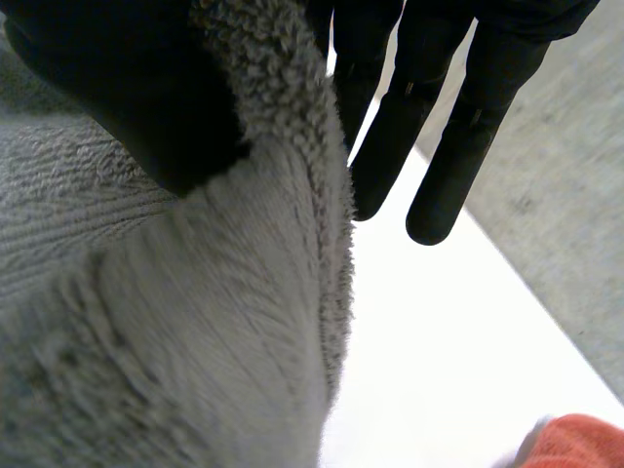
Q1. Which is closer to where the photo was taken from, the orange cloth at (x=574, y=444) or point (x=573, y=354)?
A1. orange cloth at (x=574, y=444)

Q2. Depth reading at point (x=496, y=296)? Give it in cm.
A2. 49.3

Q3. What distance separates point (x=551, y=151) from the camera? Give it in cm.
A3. 52.3

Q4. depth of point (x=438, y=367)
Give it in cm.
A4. 34.9

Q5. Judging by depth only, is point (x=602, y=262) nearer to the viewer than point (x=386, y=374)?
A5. no

